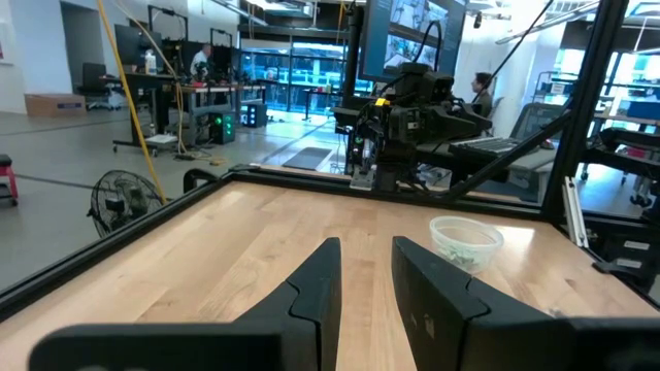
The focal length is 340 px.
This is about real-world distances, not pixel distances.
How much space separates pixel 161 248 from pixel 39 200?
10.048ft

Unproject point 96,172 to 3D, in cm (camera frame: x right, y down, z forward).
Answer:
(-242.0, -16.8, 338.8)

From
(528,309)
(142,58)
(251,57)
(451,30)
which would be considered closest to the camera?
(528,309)

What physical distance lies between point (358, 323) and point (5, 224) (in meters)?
2.955

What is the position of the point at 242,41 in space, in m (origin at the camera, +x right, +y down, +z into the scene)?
(-1.456, -2.388, 5.386)

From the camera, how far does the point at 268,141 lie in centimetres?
512.7

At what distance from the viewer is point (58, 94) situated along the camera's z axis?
5.332 metres

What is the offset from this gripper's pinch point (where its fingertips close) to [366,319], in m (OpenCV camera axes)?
(0.027, 0.124, 0.254)

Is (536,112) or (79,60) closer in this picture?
(536,112)

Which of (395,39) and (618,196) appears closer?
(395,39)

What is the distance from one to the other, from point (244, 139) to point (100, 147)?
74.14 inches

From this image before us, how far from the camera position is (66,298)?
1.149 feet

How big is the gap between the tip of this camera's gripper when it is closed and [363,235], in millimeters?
469

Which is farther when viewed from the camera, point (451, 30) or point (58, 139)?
point (58, 139)

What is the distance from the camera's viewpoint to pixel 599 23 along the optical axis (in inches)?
23.57

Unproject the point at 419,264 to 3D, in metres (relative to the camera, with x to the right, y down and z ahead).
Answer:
(0.022, 0.019, 0.083)

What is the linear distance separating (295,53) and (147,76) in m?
2.270

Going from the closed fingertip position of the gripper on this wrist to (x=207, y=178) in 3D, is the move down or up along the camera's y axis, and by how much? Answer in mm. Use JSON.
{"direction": "up", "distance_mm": 41}

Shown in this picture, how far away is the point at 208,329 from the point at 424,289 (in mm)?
55

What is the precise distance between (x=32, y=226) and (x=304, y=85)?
4000 millimetres

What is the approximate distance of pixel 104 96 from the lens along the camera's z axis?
19.069ft

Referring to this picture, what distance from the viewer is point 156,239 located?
490 mm

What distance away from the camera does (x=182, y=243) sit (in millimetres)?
487

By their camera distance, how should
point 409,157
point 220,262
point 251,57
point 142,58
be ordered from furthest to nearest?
point 251,57
point 142,58
point 409,157
point 220,262

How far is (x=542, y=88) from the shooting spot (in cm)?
464.9

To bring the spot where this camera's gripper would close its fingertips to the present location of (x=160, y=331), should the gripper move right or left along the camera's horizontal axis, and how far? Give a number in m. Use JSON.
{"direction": "left", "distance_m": 0.028}

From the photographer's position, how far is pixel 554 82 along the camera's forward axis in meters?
4.577
